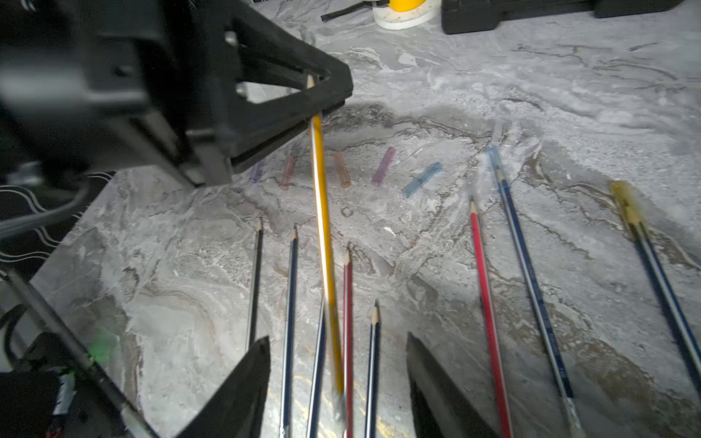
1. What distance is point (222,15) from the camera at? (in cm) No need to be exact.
11 cm.
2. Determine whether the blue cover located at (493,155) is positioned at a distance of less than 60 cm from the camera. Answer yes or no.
yes
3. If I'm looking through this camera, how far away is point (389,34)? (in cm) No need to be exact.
Its depth is about 40 cm.
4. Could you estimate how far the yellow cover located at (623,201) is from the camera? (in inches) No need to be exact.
It's roughly 8 in from the lens.
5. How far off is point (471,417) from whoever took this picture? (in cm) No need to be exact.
It's about 6 cm away.
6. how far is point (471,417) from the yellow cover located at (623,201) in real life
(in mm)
240 mm
